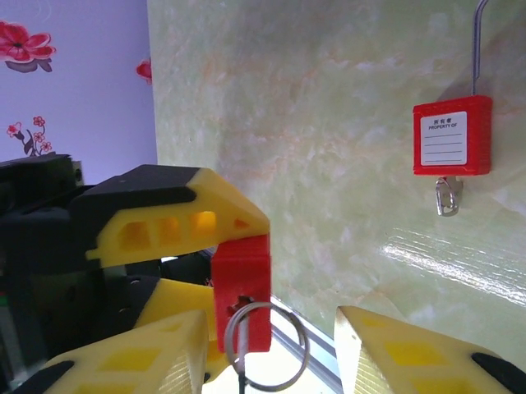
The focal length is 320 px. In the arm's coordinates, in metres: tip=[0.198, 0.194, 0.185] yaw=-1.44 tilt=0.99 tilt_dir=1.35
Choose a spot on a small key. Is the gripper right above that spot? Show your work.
Small key: pixel (448, 197)
Where the gripper would land: (508, 229)
Offset right in the picture ≈ -0.028 m
Offset up in the picture ≈ 0.018 m
Picture right, in the arm's axes = (cos(yaw), sin(yaw)) = (cos(-1.44), sin(-1.44)) = (0.130, -0.991)
Picture up, in the arm's axes = (-sin(yaw), cos(yaw)) = (0.991, 0.130)
Move = offset right * picture right + offset up * picture up = -0.028 * (0.130, -0.991) + 0.018 * (0.991, 0.130) = (0.014, 0.030) m
Goal = tip + move = (0.198, 0.194) + (0.014, 0.030) = (0.212, 0.224) m
Distance to move = sqrt(0.014^2 + 0.030^2) = 0.033 m
Lined up (within 0.02 m)? 0.033 >= 0.02, so no
